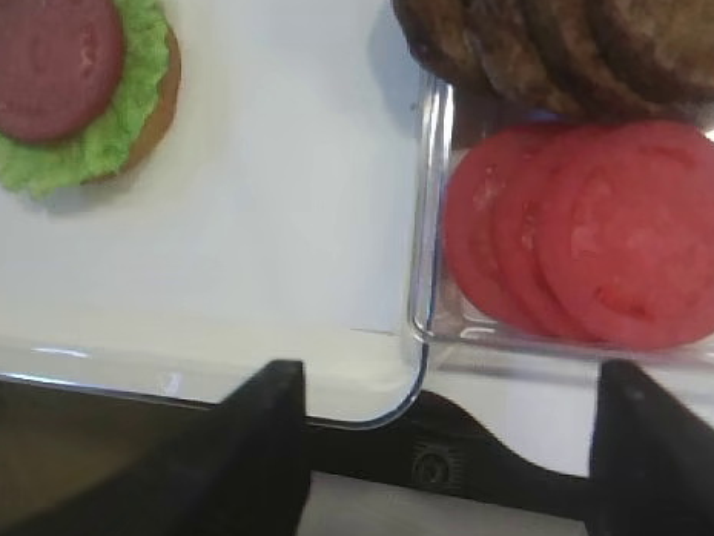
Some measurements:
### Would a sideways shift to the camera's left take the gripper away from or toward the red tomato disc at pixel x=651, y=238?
Away from.

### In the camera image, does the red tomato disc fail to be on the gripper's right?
No.

